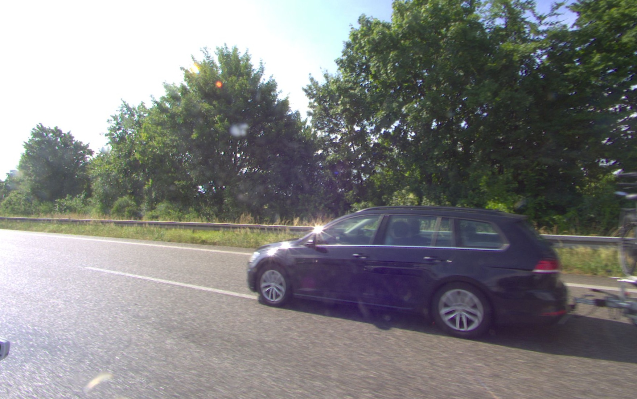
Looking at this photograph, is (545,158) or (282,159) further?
(282,159)

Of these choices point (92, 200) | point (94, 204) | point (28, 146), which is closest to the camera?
point (94, 204)

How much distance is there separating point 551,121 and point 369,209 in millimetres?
6891

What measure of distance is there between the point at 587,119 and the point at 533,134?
1409 millimetres

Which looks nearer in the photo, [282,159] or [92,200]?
[282,159]

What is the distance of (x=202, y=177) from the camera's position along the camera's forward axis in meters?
20.8

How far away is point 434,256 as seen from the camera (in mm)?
4065

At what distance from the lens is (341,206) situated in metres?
15.5

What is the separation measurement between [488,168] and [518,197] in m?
2.06

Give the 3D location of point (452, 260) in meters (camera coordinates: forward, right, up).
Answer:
(4.00, 1.52, -0.66)

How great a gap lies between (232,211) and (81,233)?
29.1 feet

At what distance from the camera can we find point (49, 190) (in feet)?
106

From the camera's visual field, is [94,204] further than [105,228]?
Yes

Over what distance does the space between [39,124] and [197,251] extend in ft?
106

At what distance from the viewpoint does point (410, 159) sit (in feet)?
46.6

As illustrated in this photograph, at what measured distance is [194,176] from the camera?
21094 millimetres

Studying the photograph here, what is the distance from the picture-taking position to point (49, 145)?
32.7 meters

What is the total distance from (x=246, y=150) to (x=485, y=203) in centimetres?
1153

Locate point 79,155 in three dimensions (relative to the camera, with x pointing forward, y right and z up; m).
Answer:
(33.46, -22.09, 3.90)

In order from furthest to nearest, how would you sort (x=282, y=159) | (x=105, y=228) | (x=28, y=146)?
1. (x=28, y=146)
2. (x=105, y=228)
3. (x=282, y=159)

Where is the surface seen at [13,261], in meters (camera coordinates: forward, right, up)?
(9.67, -8.14, -1.60)

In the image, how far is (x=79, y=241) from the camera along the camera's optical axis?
15.2 m

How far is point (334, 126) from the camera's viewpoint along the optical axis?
52.2ft
